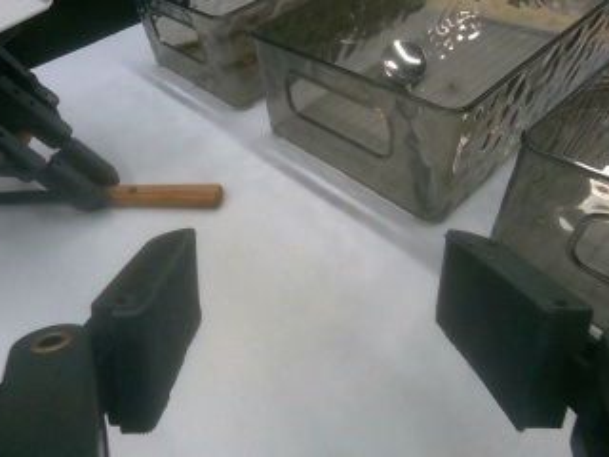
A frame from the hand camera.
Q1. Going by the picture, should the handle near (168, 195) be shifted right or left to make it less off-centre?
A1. Right.

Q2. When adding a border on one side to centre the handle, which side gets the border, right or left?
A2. Left.

